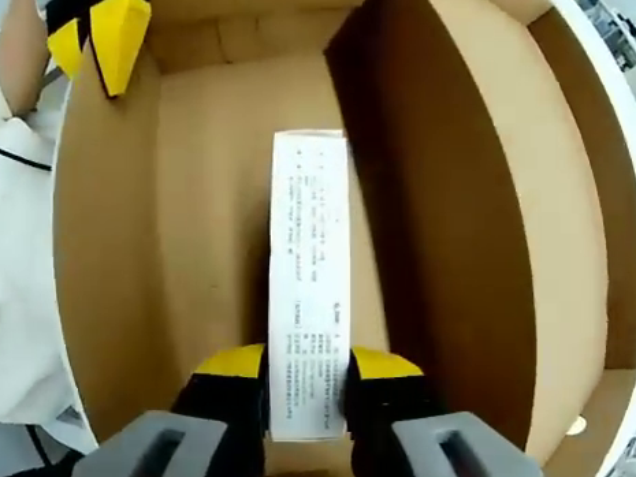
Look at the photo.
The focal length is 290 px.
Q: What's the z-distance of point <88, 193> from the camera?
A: 3.3 inches
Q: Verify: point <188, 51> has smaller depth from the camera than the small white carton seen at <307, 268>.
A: no
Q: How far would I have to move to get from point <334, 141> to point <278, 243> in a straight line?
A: 1.8 inches
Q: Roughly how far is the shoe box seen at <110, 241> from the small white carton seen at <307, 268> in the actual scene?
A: 3.4 inches
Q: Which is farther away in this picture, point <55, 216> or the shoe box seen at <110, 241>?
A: the shoe box seen at <110, 241>
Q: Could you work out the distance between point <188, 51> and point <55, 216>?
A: 5.5 inches
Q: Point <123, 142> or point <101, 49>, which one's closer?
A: point <101, 49>
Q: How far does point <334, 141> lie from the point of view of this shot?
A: 4.2 inches
